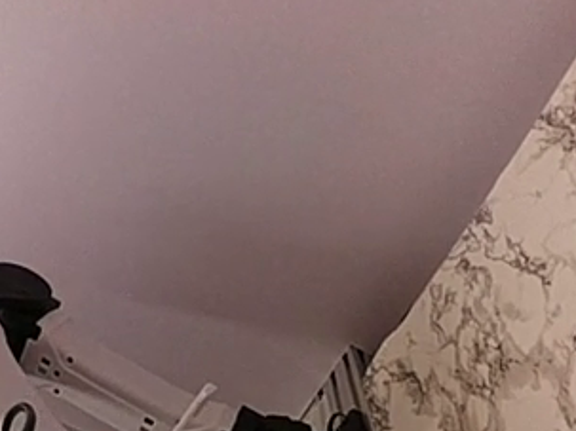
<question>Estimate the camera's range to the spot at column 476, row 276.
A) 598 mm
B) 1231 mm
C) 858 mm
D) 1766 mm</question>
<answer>A</answer>
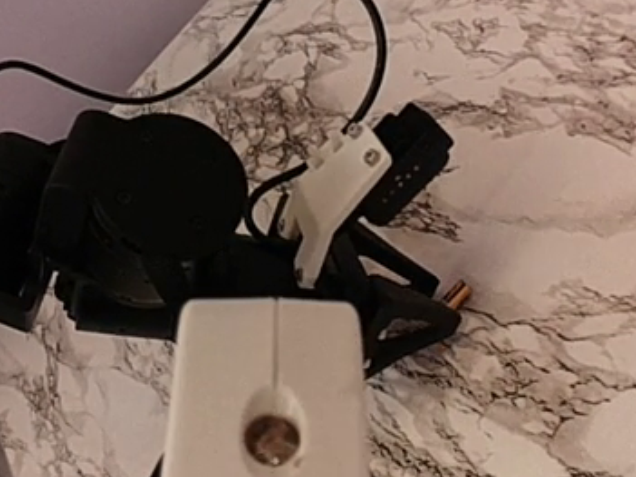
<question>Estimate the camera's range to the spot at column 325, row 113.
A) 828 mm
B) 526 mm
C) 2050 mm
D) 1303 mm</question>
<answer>B</answer>
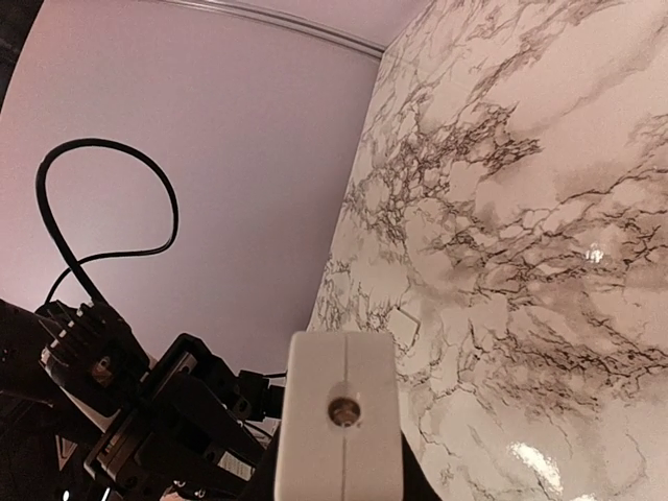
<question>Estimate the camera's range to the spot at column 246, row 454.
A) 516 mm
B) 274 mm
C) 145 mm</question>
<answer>C</answer>
